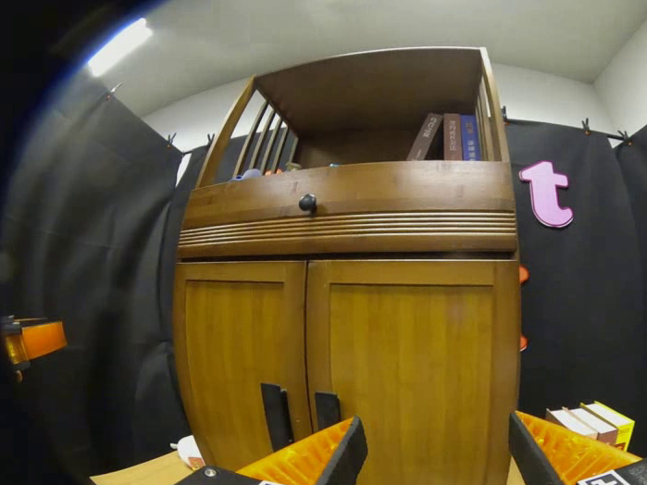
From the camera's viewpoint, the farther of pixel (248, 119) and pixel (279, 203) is pixel (248, 119).
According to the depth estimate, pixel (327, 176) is 467mm from the camera.
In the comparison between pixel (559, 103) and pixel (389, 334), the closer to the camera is pixel (389, 334).
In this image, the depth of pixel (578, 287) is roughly 697mm.
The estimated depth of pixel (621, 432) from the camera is 199mm.
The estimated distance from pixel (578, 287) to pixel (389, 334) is 810mm.
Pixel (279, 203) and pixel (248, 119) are 1673mm apart.
